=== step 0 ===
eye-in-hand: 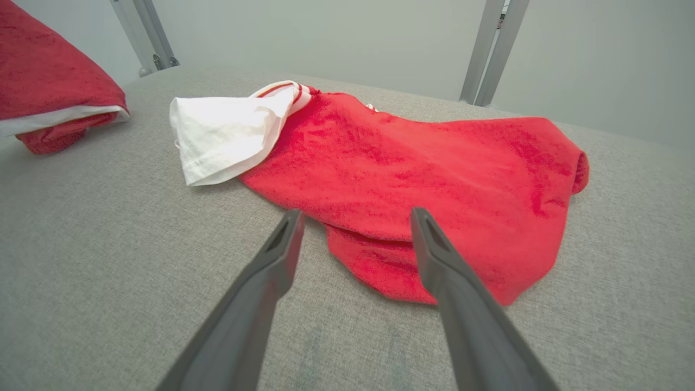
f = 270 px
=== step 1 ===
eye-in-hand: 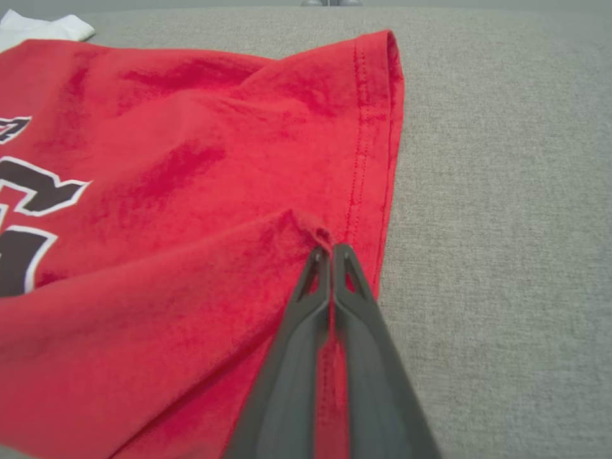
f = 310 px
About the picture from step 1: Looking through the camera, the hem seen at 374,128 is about 17 centimeters away.
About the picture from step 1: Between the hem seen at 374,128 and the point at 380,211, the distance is 5 centimeters.
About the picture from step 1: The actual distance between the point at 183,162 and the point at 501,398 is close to 18 centimeters.
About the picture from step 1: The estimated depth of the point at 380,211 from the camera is 15 centimeters.
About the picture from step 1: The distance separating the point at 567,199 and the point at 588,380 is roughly 9 centimeters.
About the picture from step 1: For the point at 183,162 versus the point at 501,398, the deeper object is the point at 183,162.
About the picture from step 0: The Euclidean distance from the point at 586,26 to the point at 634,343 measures 60 centimeters.
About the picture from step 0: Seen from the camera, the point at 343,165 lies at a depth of 22 centimeters.
